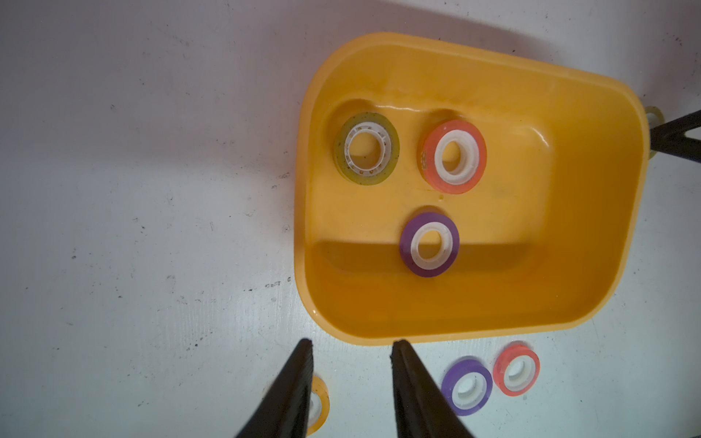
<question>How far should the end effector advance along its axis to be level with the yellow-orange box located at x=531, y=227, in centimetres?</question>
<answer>Along the gripper's pointing direction, the yellow-orange box located at x=531, y=227 lies ahead of the fingertips by 14.6 centimetres.</answer>
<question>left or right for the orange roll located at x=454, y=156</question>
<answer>To bring the tool in line with the orange roll located at x=454, y=156, nudge it right.</answer>
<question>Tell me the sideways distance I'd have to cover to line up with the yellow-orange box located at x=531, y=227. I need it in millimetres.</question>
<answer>To line the gripper up with the yellow-orange box located at x=531, y=227, it needs to move 177 millimetres to the right.</answer>
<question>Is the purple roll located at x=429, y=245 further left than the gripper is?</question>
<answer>No.</answer>
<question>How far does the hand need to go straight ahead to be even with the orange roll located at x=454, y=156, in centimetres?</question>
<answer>In the gripper's forward direction, the gap from the tips to the orange roll located at x=454, y=156 measures 14.4 centimetres.</answer>
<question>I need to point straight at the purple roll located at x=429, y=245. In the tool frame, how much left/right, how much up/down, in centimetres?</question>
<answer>The sideways and vertical offset from the gripper's axis to the purple roll located at x=429, y=245 is 7.0 centimetres to the right and 3.1 centimetres down.</answer>
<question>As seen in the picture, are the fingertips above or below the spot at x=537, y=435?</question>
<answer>The fingertips appear above the spot at x=537, y=435 in the picture.</answer>
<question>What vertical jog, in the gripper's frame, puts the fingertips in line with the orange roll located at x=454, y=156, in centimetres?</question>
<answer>The up/down move of the end effector in its own frame that lines it up with the orange roll located at x=454, y=156 is 3.7 centimetres up.</answer>
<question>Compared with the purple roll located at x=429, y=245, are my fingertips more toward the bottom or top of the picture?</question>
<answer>The fingertips are closer to the bottom edge than the purple roll located at x=429, y=245.</answer>
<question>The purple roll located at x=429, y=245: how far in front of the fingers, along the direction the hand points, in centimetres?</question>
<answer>The fingertips would draw even with the purple roll located at x=429, y=245 after a forward move of 12.1 centimetres.</answer>
